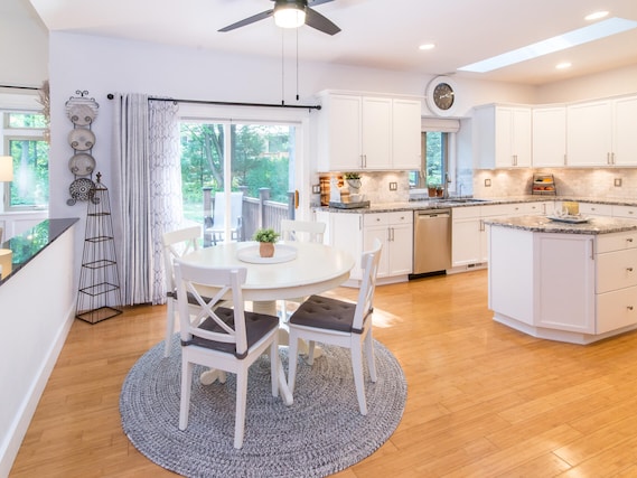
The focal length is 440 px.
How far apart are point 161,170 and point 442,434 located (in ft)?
11.6

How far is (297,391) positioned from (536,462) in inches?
51.1

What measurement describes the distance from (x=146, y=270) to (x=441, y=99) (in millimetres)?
4567

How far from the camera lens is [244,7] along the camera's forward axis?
11.4ft

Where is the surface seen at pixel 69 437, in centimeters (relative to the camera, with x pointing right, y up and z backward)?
(-127, -101, -220)

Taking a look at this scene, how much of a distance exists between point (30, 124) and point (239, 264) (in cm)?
489

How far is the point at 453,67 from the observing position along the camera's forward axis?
5.72 metres

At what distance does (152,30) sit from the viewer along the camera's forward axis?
4033 millimetres

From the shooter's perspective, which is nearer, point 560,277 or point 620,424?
point 620,424

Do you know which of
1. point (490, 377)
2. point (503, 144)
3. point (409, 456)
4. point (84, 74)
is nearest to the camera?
point (409, 456)

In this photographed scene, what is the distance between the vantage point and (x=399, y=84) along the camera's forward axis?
5877 mm

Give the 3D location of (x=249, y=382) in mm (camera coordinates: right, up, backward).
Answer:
(-438, -903, -2737)

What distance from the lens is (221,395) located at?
2.59 m

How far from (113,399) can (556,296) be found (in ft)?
10.6

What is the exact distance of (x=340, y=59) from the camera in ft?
17.1

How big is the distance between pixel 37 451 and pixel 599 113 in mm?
6961

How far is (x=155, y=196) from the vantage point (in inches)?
173

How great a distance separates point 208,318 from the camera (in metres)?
2.56

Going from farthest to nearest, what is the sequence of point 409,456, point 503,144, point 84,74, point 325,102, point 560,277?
1. point 503,144
2. point 325,102
3. point 84,74
4. point 560,277
5. point 409,456

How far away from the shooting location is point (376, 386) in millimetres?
2700

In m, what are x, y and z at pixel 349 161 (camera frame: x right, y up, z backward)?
(0.38, 0.94, -5.28)

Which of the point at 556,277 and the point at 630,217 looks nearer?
the point at 556,277

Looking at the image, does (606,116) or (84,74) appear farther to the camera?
(606,116)
